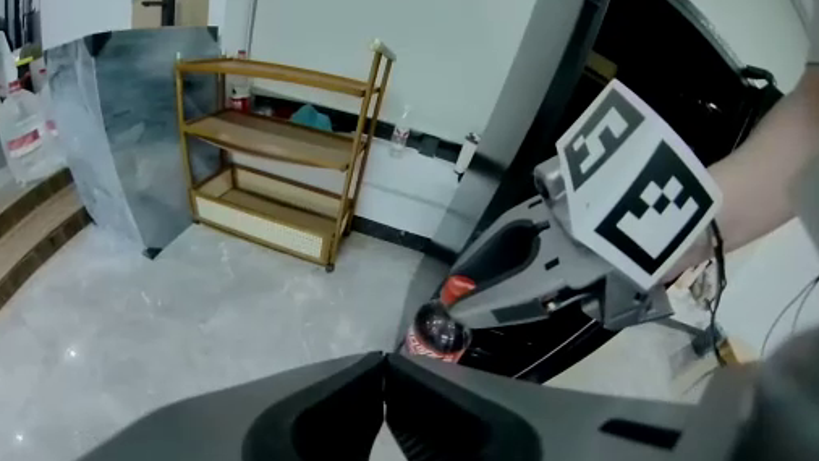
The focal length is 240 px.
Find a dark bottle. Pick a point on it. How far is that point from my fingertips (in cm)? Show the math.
Where the fingertips would meet: pixel (399, 345), depth: about 11.0 cm
Dark bottle: pixel (436, 335), depth: about 19.5 cm
Forward = object depth - fingertip depth = 19.5 - 11.0 = 8.5 cm
Right of the fingertips: about 3.7 cm
Down from the fingertips: about 3.4 cm
Straight-line distance = sqrt(forward^2 + right^2 + down^2) = sqrt(8.5^2 + 3.7^2 + 3.4^2) = 9.9 cm
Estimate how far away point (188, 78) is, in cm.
66.6
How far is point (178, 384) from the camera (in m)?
0.515
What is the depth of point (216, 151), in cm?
98.5
